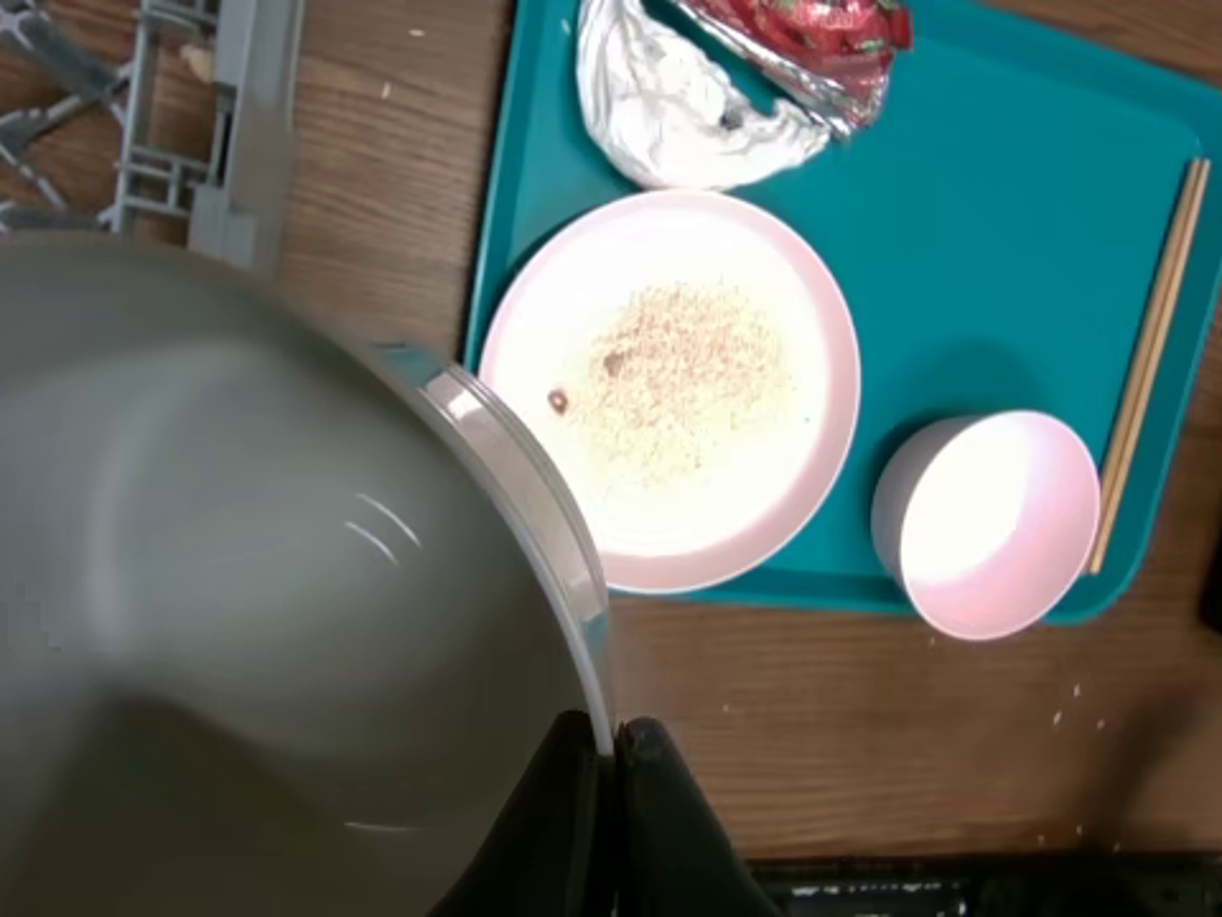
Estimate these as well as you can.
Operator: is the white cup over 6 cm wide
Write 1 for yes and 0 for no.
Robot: 1
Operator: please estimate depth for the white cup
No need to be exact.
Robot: About 46 cm.
